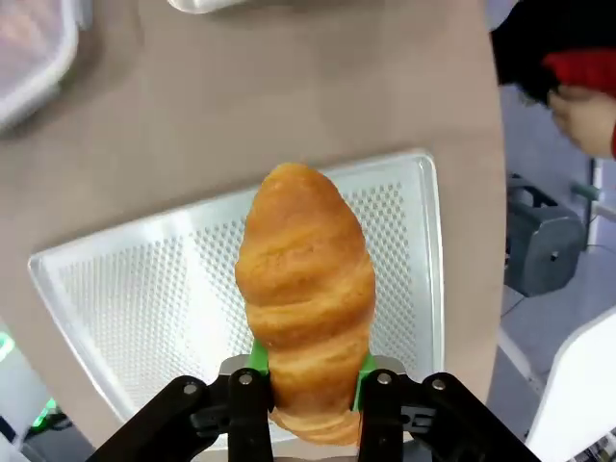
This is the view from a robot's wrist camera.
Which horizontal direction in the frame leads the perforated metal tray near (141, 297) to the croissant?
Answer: right
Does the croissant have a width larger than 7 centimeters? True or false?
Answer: False.
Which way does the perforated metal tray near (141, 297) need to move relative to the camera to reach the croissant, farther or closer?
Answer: closer
